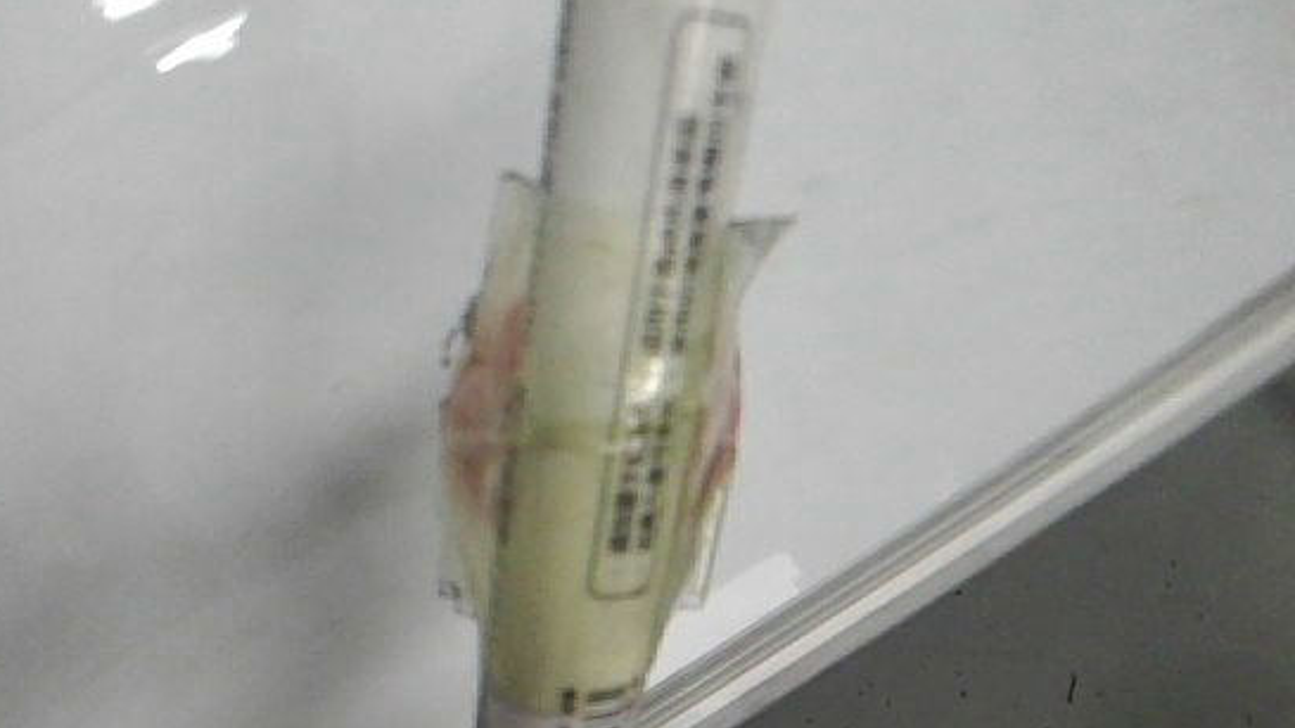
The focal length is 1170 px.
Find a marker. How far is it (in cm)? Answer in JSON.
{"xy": [591, 406], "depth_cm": 8.0}
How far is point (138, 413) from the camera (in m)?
0.17
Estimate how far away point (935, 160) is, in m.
0.20
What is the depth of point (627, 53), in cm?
7.1
